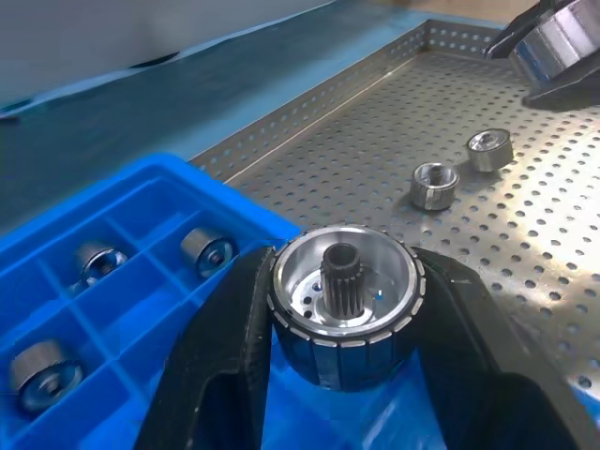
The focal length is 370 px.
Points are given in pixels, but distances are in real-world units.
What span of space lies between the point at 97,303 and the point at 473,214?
0.897 feet

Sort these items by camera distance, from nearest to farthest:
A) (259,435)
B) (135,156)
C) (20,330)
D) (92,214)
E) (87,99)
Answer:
(259,435) < (20,330) < (92,214) < (135,156) < (87,99)

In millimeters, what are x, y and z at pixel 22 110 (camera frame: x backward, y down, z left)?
(-508, -162, 392)

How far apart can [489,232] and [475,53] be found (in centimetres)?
32.8

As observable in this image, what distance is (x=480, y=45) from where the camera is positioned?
1.549 ft

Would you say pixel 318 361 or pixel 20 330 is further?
pixel 20 330

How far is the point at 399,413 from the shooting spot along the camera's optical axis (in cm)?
17.4

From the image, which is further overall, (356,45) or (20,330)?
(356,45)

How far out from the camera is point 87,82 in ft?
1.761

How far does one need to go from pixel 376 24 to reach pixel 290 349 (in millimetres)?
648

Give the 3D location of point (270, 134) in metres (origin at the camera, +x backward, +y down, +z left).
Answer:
(-0.371, -0.091, 0.031)

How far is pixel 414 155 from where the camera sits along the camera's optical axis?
346mm

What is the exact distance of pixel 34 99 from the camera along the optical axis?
1.672 ft

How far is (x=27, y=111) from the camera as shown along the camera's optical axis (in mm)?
510

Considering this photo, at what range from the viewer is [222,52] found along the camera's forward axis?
1.946 feet

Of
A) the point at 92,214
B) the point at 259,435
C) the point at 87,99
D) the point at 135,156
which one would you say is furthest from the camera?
the point at 87,99

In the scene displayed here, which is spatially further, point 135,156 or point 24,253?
point 135,156

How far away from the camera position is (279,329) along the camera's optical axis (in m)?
0.083

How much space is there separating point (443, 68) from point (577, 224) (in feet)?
0.958

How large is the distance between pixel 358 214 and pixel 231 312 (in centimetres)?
23.7

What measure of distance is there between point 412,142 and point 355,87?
0.407ft

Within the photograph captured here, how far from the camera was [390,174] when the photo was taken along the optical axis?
0.331m

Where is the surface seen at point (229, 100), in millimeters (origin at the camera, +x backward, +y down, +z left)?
(-466, -158, 92)
